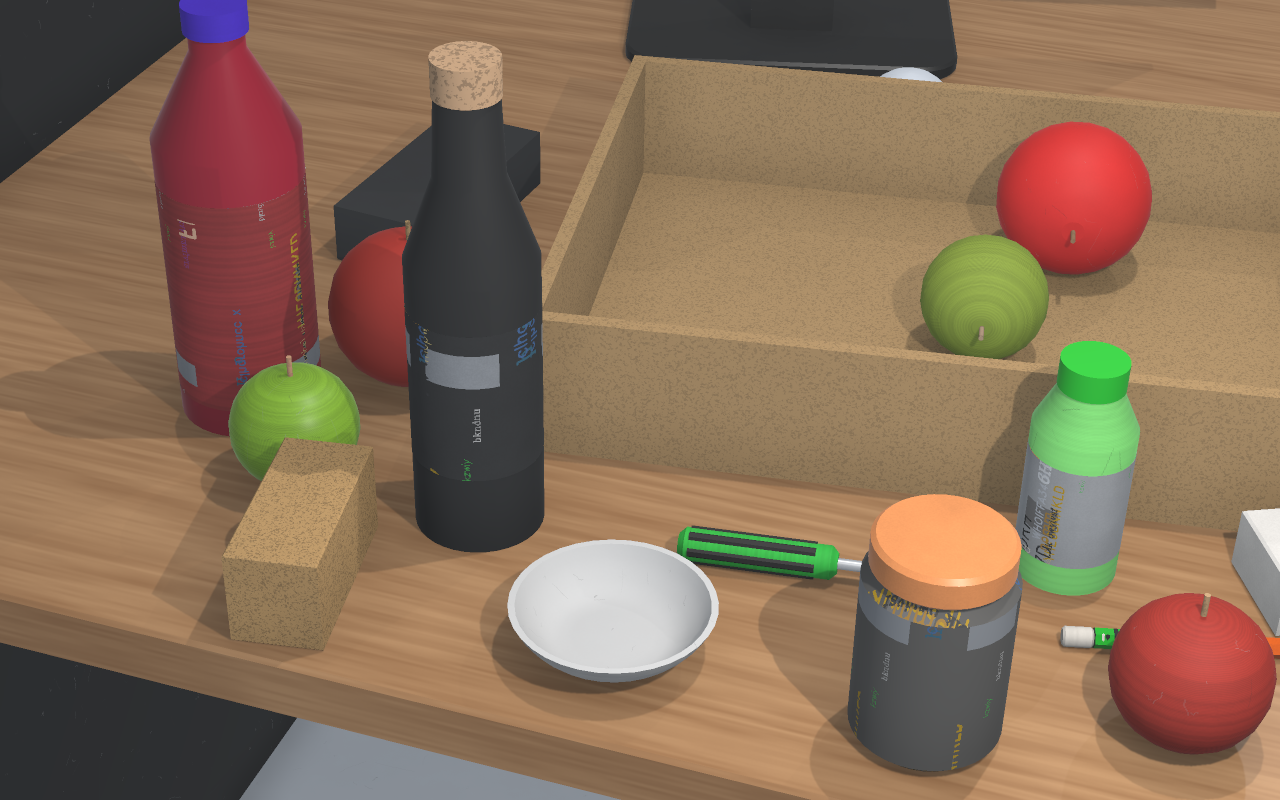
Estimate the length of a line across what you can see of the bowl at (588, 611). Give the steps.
Real span ≈ 8.9 cm
Opposite edges: (508, 611), (718, 611)
Span in pixels = 718 - 508 = 210 px
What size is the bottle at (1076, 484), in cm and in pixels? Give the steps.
Real span ≈ 11.6 cm
Opposite edges: (1060, 594), (1098, 342)
Span in pixels = sqrt((1098 - 1060)^2 + (594 - 342)^2) = 255 px
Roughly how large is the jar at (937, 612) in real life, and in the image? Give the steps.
Real span ≈ 11.0 cm
Opposite edges: (920, 770), (950, 495)
Span in pixels = sqrt((950 - 920)^2 + (770 - 495)^2) = 277 px
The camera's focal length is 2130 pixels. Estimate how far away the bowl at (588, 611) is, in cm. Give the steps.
Depth = focal length * real span / span in pixels = 2130 * 8.9 / 210 = 90.3 cm
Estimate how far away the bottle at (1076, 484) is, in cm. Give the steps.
Depth = focal length * real span / span in pixels = 2130 * 11.6 / 255 = 96.9 cm
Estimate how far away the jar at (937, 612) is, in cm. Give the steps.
Depth = focal length * real span / span in pixels = 2130 * 11.0 / 277 = 84.6 cm
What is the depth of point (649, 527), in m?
0.986
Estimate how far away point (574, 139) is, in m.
1.316
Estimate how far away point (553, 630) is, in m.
0.915
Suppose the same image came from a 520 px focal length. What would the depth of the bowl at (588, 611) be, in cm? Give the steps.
Depth = focal length * real span / span in pixels = 520 * 8.9 / 210 = 22.0 cm
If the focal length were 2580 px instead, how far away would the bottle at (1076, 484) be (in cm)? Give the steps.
Depth = focal length * real span / span in pixels = 2580 * 11.6 / 255 = 117.4 cm
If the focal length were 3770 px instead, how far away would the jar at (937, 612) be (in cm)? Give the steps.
Depth = focal length * real span / span in pixels = 3770 * 11.0 / 277 = 149.7 cm
